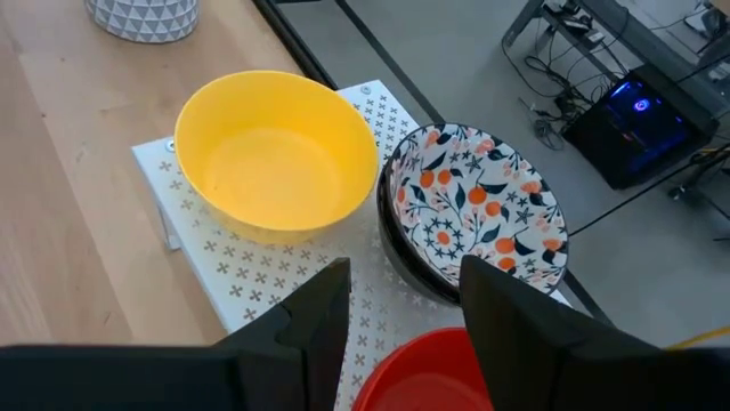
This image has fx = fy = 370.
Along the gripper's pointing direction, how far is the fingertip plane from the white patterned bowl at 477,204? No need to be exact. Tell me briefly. 15 cm or so.
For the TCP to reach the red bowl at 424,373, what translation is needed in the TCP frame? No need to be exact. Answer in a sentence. It needs 2 cm to the right, 10 cm down and 7 cm forward.
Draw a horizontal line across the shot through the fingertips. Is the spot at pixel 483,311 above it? No.
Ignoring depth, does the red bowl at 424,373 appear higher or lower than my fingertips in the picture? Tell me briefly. In the picture, the red bowl at 424,373 appears lower than the fingertips.
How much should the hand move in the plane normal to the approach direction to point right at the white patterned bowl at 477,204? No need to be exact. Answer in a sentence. The sideways and vertical offset from the gripper's axis to the white patterned bowl at 477,204 is 7 cm to the right and 3 cm down.
